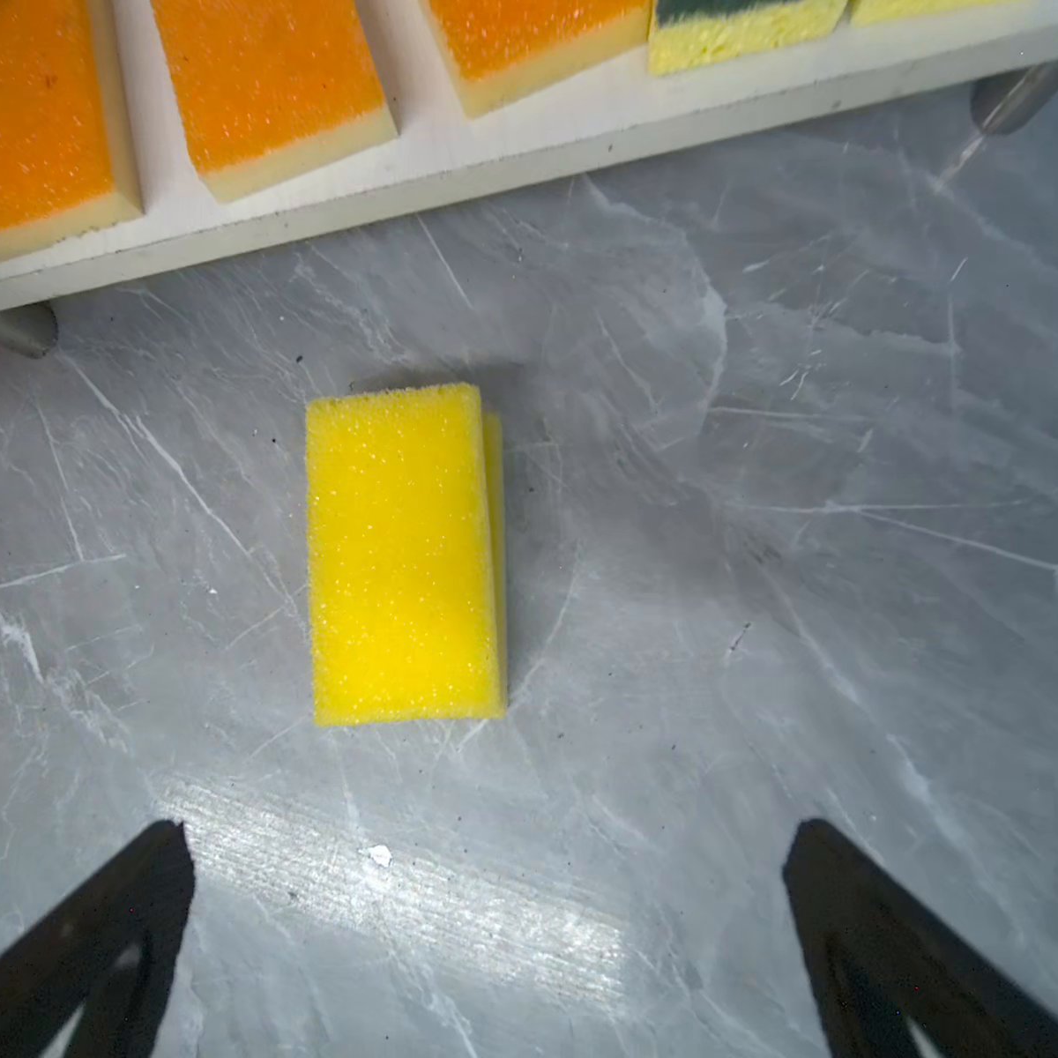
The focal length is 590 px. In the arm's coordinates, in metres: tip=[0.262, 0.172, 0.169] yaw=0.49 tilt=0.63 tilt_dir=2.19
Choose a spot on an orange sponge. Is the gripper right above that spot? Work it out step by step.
Orange sponge: at (513, 46)
Spot straight below the gripper: (537, 712)
Gap right in the picture ≈ -0.005 m
Gap up in the picture ≈ 0.212 m
Picture right, in the arm's axes = (cos(yaw), sin(yaw)) = (cos(0.49), sin(0.49)) = (0.882, 0.471)
Picture up, in the arm's axes = (-sin(yaw), cos(yaw)) = (-0.471, 0.882)
Move = gap right × picture right + gap up × picture up = -0.005 × (0.882, 0.471) + 0.212 × (-0.471, 0.882) = (-0.104, 0.185) m
Target = tip + move = (0.262, 0.172) + (-0.104, 0.185) = (0.158, 0.357) m
Distance to move = √((-0.104)² + 0.185²) = 0.212 m
Lined up (within 0.02 m)? 0.212 ≥ 0.02, so no
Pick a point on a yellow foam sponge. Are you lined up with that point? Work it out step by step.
Yellow foam sponge: at (402, 453)
Spot straight below the gripper: (537, 712)
Gap right in the picture ≈ -0.048 m
Gap up in the picture ≈ 0.093 m
Picture right, in the arm's axes = (cos(yaw), sin(yaw)) = (cos(0.49), sin(0.49)) = (0.882, 0.471)
Picture up, in the arm's axes = (-sin(yaw), cos(yaw)) = (-0.471, 0.882)
Move = gap right × picture right + gap up × picture up = -0.048 × (0.882, 0.471) + 0.093 × (-0.471, 0.882) = (-0.086, 0.059) m
Target = tip + move = (0.262, 0.172) + (-0.086, 0.059) = (0.176, 0.231) m
Distance to move = √((-0.086)² + 0.059²) = 0.104 m
Lined up (within 0.02 m)? 0.104 ≥ 0.02, so no
